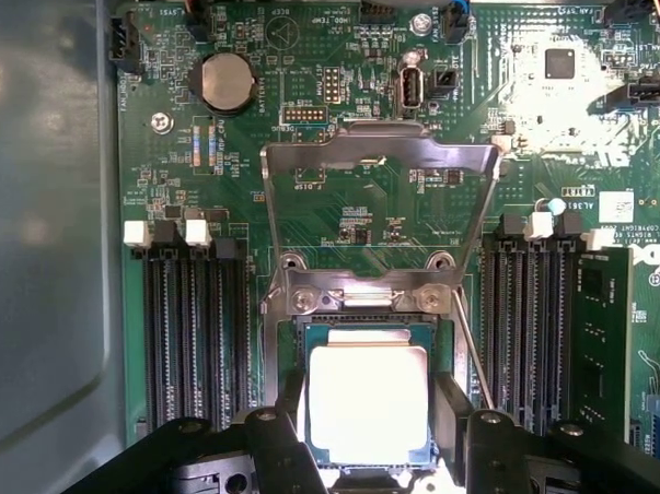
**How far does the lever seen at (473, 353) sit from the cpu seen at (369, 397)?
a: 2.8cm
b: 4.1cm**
b

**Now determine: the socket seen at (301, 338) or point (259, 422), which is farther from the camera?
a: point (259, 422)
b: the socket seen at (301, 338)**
b

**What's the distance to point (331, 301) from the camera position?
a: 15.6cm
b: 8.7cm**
a

